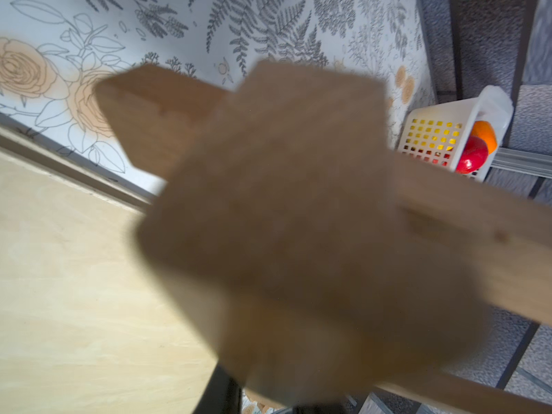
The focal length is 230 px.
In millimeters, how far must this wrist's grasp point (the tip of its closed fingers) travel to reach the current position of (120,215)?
137

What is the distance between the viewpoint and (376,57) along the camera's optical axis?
0.315 meters

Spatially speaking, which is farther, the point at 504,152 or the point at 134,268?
the point at 504,152

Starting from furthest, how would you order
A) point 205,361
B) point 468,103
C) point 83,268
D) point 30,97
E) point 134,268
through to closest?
point 468,103, point 205,361, point 134,268, point 83,268, point 30,97

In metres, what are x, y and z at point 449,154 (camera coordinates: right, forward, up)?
(0.258, 0.360, 0.073)

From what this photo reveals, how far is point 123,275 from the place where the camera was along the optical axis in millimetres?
182

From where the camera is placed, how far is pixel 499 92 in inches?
14.37

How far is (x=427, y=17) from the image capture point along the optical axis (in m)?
0.359

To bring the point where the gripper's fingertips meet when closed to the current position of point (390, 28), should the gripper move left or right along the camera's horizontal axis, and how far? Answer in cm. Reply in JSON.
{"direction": "right", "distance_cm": 15.4}

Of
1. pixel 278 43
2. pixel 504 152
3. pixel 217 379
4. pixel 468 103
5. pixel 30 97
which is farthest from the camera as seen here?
pixel 504 152

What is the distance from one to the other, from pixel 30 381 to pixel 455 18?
641mm

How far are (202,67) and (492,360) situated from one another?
72.4 centimetres

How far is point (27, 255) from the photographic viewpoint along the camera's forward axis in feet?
0.451

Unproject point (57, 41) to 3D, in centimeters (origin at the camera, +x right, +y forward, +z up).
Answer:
(-12.5, 12.6, 8.9)

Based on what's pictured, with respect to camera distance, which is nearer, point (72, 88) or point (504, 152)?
point (72, 88)

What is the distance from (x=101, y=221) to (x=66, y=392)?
0.473 feet

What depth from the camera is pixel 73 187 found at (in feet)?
0.465

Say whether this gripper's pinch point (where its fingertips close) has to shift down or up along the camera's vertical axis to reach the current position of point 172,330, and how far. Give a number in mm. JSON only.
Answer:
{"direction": "down", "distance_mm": 69}

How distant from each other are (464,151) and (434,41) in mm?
191

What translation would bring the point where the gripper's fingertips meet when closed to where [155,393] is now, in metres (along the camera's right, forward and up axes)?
(-0.128, 0.153, -0.141)

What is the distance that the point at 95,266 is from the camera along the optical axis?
0.166 metres

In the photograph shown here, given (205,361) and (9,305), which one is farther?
(205,361)

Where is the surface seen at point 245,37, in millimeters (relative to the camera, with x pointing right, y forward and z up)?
(-26, 195, 134)

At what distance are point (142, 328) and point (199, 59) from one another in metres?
0.224

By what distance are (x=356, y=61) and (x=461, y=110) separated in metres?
0.179

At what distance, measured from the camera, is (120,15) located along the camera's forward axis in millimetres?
140

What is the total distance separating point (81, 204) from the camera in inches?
5.80
